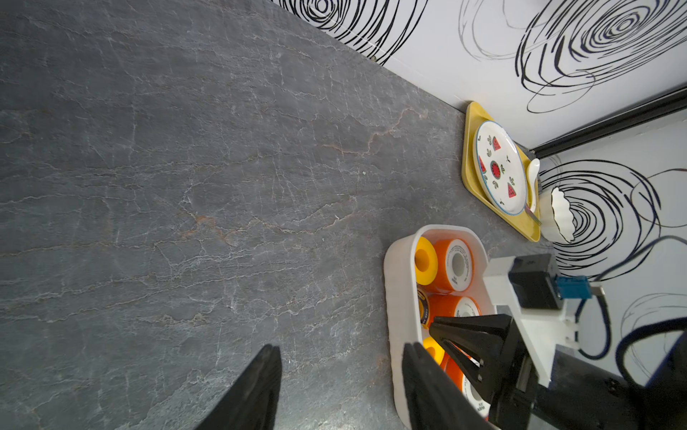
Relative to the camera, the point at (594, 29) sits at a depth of 412 mm.
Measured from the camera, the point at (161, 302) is 201 mm away.
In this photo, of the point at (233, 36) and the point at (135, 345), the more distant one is the point at (233, 36).
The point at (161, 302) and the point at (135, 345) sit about 32 mm from each other.
